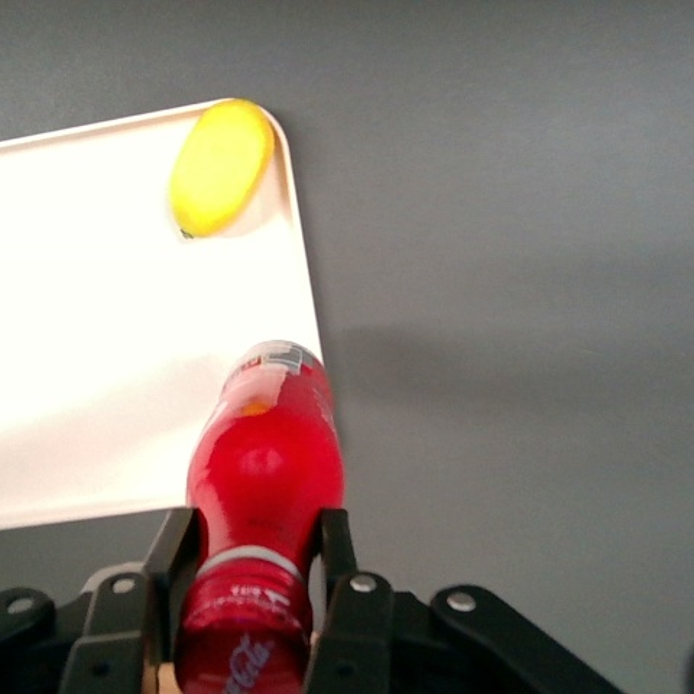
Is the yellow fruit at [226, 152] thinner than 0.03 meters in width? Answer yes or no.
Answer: no
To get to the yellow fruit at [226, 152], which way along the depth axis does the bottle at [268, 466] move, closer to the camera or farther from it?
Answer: farther
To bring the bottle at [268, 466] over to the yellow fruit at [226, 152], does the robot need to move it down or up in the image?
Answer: up
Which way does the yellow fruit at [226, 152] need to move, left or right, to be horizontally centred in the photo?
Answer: right
